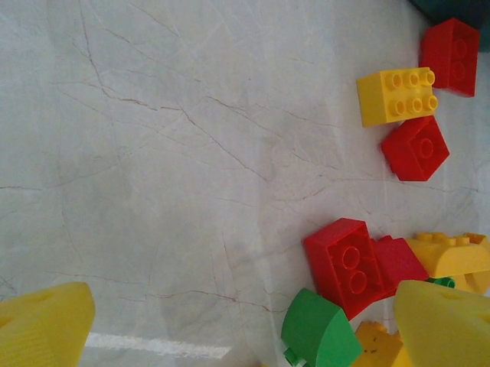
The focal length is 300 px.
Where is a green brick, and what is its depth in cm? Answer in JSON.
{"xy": [318, 329], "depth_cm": 15.3}
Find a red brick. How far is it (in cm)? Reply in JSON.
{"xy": [344, 264], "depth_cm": 16.9}
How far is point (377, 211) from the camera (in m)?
0.21
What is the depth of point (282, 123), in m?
0.17
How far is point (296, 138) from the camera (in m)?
0.18
